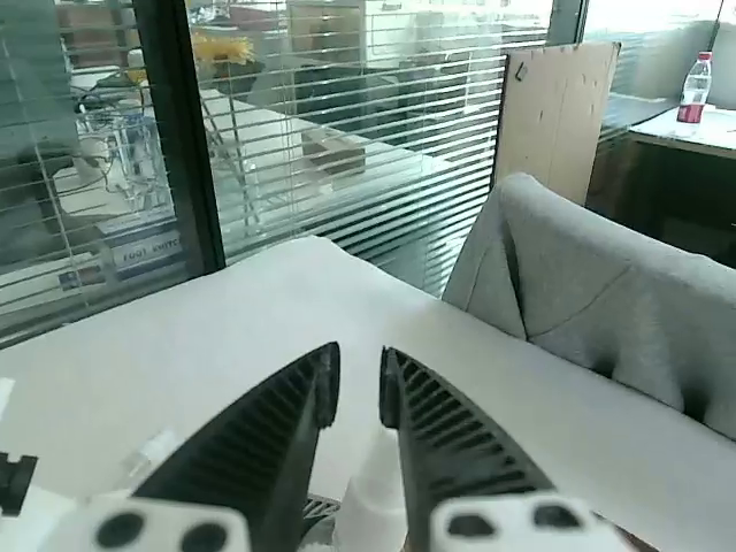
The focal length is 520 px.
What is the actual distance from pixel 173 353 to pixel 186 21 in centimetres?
41.4

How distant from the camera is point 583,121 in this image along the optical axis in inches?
48.66

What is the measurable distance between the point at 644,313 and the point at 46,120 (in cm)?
70.2

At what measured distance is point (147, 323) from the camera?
639 mm

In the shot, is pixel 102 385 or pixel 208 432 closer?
pixel 208 432

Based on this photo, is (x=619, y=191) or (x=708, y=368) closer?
(x=708, y=368)

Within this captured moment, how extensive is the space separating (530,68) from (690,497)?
83.5cm

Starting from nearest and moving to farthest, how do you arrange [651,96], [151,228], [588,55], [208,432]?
[208,432] < [151,228] < [588,55] < [651,96]

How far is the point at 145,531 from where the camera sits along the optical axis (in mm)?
71

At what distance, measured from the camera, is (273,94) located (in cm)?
79.9

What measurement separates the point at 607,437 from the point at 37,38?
0.748m

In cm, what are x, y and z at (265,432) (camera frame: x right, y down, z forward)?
(-2.2, 3.0, 9.9)

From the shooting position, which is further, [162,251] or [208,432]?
[162,251]

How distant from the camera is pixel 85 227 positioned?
69.0 centimetres

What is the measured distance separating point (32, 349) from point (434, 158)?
0.792 meters

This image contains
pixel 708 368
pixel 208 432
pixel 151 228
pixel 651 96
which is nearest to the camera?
pixel 208 432

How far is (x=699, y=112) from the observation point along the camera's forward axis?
1497 millimetres

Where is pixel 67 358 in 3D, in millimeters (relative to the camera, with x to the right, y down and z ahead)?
(-348, 91, 582)

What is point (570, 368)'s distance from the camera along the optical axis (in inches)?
22.97

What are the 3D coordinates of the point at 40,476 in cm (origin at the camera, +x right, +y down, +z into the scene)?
(-29.6, 17.5, 45.3)

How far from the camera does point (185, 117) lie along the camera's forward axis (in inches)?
28.02

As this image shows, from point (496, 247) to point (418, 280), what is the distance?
2.043ft

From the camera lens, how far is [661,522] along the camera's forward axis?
425mm
